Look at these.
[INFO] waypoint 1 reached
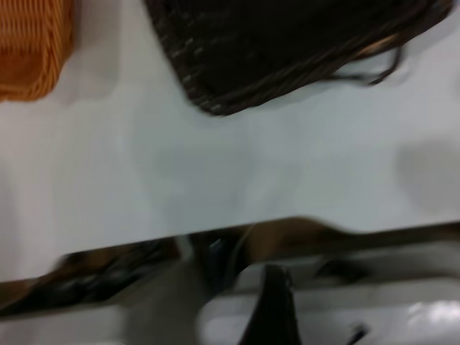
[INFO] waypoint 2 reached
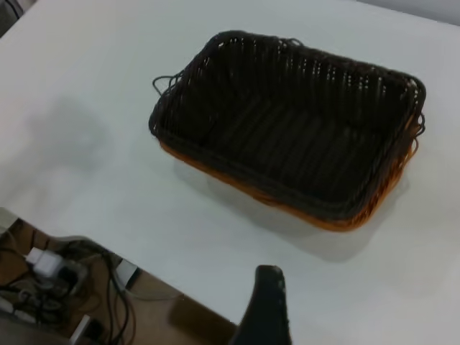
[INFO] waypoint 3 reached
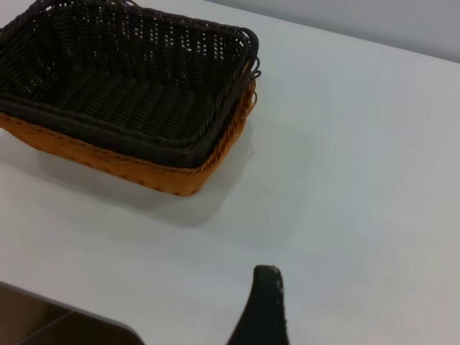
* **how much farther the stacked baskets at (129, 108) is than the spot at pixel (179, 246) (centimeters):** 11
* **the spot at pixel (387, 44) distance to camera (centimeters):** 75
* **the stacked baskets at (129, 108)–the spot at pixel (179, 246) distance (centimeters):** 22
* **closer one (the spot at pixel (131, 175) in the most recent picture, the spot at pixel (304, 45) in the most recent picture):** spot at pixel (131, 175) in the most recent picture
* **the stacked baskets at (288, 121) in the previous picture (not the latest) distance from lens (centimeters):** 67
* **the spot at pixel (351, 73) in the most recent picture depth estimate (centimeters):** 69
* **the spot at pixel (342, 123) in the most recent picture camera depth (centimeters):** 63
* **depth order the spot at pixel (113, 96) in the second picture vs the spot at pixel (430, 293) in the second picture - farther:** spot at pixel (113, 96) in the second picture
